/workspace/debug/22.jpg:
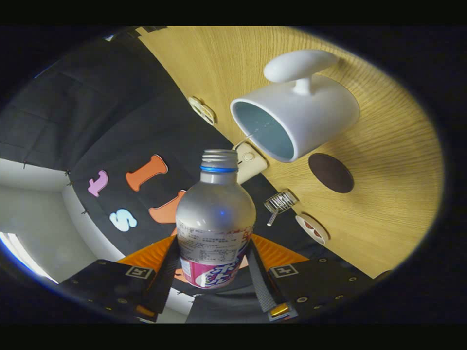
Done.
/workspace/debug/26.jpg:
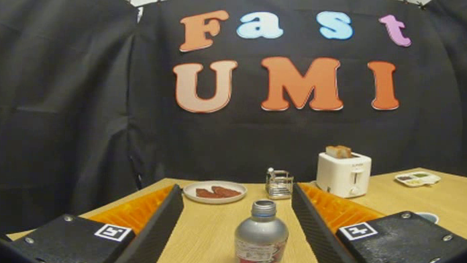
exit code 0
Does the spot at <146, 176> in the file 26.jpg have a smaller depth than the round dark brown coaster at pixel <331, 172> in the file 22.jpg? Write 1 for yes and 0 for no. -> 0
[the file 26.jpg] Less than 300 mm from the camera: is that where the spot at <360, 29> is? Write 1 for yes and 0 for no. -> 0
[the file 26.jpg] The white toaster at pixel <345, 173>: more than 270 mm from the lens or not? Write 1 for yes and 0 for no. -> 1
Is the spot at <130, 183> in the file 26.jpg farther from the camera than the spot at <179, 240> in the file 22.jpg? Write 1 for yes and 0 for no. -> 1
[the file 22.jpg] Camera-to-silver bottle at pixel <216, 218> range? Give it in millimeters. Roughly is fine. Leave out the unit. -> 97
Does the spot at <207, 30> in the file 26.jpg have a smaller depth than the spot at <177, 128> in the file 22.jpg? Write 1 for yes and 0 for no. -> 0
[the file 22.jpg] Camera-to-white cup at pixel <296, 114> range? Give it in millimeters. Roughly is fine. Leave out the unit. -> 90
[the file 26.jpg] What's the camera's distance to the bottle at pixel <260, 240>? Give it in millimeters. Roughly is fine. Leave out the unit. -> 253
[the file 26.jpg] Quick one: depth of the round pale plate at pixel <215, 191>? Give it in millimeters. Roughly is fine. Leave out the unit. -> 737
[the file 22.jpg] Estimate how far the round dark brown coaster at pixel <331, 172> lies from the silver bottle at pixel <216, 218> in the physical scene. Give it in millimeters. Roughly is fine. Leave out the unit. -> 218
